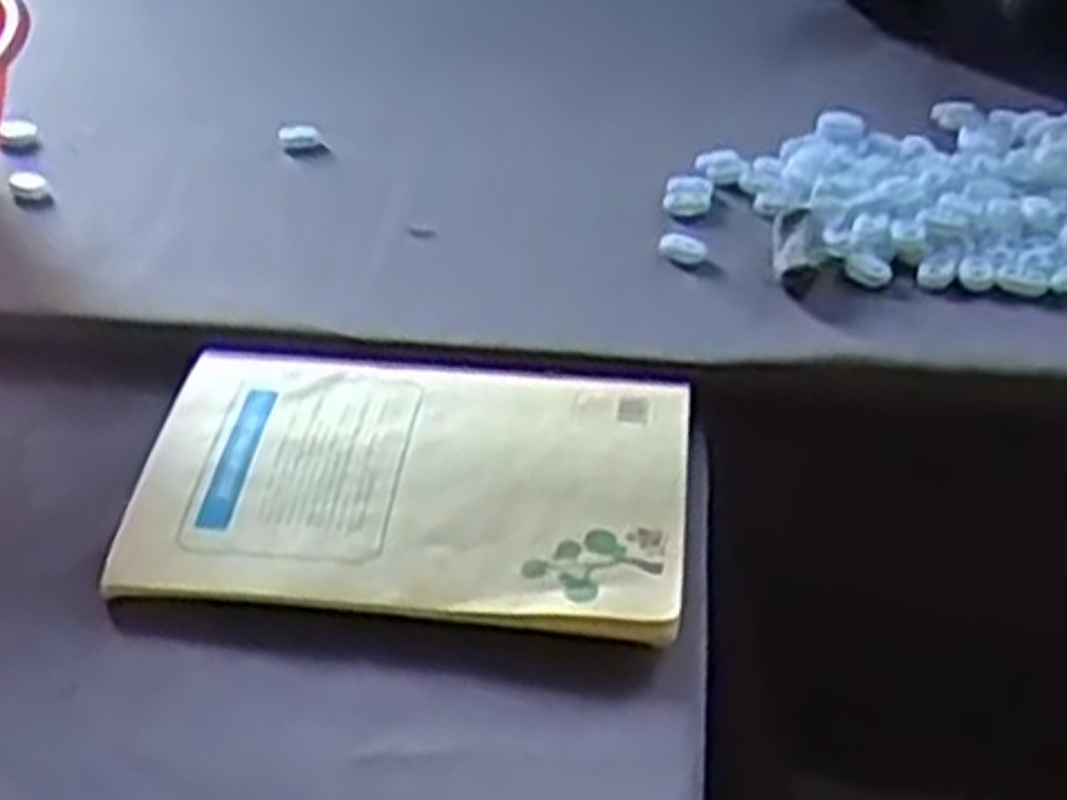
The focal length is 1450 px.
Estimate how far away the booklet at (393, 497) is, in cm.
55.4
